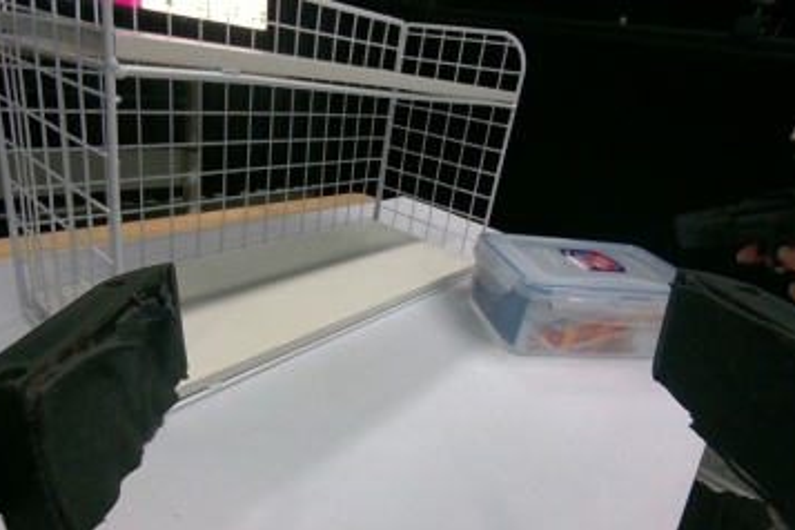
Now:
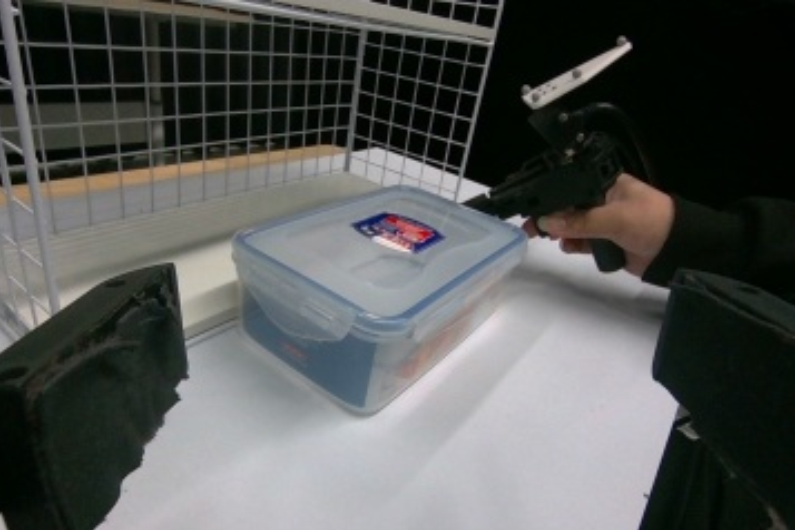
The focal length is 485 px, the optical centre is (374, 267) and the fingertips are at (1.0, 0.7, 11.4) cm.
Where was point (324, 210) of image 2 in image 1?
[351, 258]
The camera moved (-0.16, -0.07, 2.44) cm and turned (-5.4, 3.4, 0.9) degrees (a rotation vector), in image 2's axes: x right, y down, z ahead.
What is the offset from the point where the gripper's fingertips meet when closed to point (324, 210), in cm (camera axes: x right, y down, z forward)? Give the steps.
Match in image 1: (351, 258)
Lens distortion: small
Corrected for the turn = (351, 258) rotated by (5.4, -3.4, -0.9) degrees = (321, 212)
Parallax in x = 321 − 324 = -3 px, too small to triangulate
Depth by eye ≈ 32.8 cm
Right of the camera = (x − centre x) × depth ÷ focal length = (324 − 374) × 32.8 ÷ 485 = -3.4 cm
Down from the camera = (y − centre y) × depth ÷ focal length = (210 − 267) × 32.8 ÷ 485 = -3.9 cm
From the fingertips = (right, down, depth) − fingertips = (-3.4, -3.9, 32.8) − (1.0, 0.7, 11.4) = (-4.4, -4.6, 21.4) cm
Between the fingers? no
